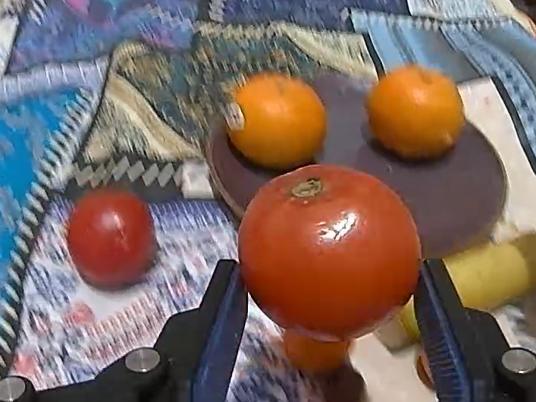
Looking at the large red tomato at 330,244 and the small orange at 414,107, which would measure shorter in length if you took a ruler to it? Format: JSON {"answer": "large red tomato"}
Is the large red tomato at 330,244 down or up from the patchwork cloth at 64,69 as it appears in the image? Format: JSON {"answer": "down"}
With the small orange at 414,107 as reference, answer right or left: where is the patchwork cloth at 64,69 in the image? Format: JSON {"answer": "left"}
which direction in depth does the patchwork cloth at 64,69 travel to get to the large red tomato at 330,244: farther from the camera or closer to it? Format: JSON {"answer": "closer"}
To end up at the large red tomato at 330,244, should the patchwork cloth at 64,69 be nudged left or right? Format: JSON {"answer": "right"}
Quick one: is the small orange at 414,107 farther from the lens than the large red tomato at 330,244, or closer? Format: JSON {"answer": "farther"}
